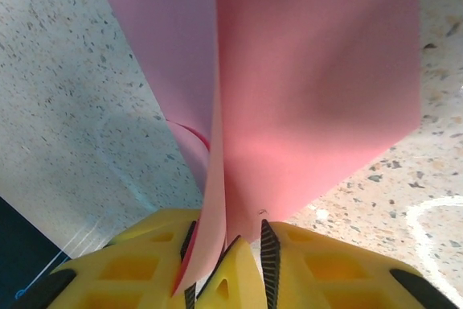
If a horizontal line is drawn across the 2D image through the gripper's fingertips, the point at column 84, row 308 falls below it.
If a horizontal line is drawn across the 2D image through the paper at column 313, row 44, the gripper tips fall below it.
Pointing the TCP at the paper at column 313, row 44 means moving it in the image up.
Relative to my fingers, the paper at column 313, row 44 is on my right.
